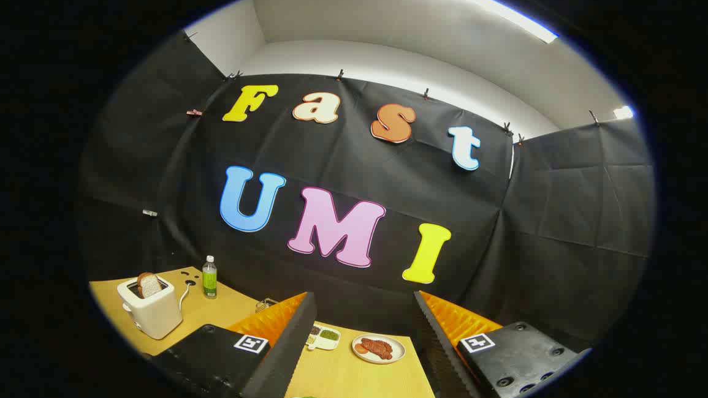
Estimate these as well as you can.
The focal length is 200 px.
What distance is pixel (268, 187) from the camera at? approx. 33 inches
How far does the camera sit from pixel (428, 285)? approx. 30 inches
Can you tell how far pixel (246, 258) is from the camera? approx. 31 inches
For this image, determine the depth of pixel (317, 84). approx. 37 inches
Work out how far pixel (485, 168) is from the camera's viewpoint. approx. 33 inches
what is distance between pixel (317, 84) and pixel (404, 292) approx. 51 inches
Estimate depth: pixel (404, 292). approx. 30 inches
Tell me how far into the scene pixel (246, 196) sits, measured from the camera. approx. 33 inches
